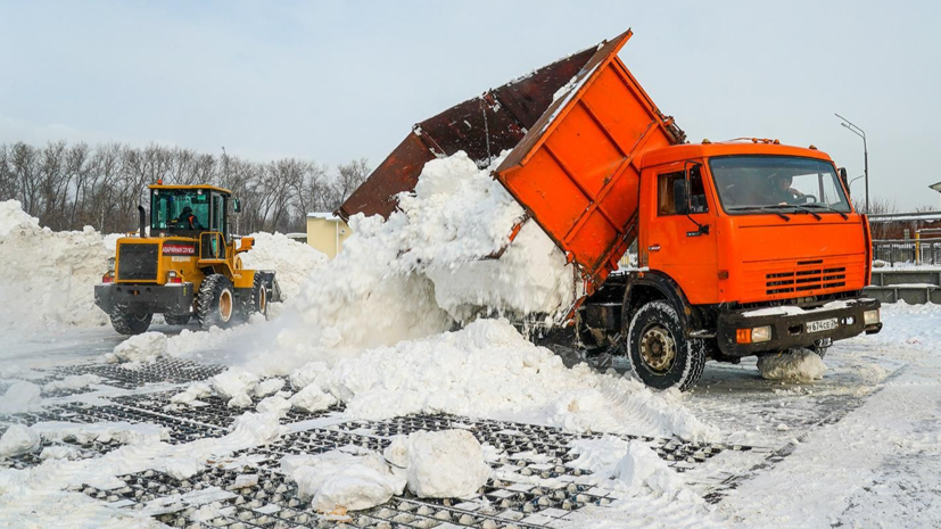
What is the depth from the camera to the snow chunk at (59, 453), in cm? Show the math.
Edges: (40, 453), (80, 453)
True size across the line of sight ≈ 28.2 cm
Apparent size = 80 - 40 = 40 px
Focal length ≈ 700 px
Distance = focal length * true size / apparent size = 700 * 28.2 / 40 = 493.5 cm
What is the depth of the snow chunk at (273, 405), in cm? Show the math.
Edges: (258, 402), (290, 408)
True size across the line of sight ≈ 29.2 cm
Apparent size = sqrt((290 - 258)^2 + (408 - 402)^2) = 33 px
Distance = focal length * true size / apparent size = 700 * 29.2 / 33 = 619.4 cm
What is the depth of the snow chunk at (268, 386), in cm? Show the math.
Edges: (253, 391), (287, 382)
True size across the line of sight ≈ 36.4 cm
Apparent size = sqrt((287 - 253)^2 + (391 - 382)^2) = 35 px
Distance = focal length * true size / apparent size = 700 * 36.4 / 35 = 728.0 cm
